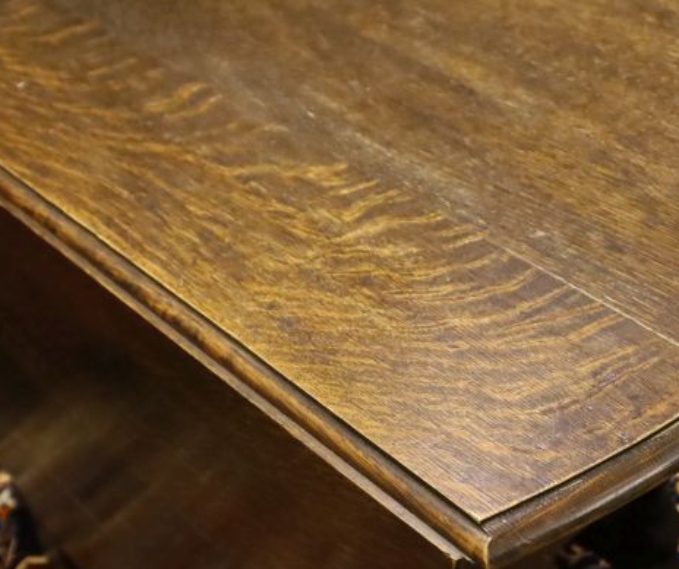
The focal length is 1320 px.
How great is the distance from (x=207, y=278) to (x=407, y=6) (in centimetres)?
42

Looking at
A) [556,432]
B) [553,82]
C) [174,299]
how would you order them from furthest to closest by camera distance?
[553,82] → [174,299] → [556,432]

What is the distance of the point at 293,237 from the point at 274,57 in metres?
0.27

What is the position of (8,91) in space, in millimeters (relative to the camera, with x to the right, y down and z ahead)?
(-289, -167, 1190)

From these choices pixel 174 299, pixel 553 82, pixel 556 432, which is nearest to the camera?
pixel 556 432

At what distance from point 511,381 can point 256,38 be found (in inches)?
20.3

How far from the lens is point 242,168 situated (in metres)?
1.05

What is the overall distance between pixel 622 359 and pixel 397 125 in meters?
0.33

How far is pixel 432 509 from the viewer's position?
753mm

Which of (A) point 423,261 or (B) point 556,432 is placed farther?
(A) point 423,261

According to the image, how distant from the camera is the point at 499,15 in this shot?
47.4 inches

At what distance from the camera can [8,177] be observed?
1.08 metres

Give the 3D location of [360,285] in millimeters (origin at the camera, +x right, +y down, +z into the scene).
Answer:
(15, 1, 920)

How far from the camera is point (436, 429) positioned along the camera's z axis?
0.80 meters

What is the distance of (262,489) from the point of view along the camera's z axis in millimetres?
915

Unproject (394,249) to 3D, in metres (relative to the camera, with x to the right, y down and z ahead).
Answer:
(0.04, -0.02, 0.95)

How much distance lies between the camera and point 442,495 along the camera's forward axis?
0.76 m

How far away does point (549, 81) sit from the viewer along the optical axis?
1.10 m

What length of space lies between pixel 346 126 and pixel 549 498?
43 centimetres

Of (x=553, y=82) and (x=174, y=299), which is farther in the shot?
(x=553, y=82)

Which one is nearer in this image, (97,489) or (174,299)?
(174,299)

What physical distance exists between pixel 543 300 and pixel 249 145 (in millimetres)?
311

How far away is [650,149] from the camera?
3.30 ft
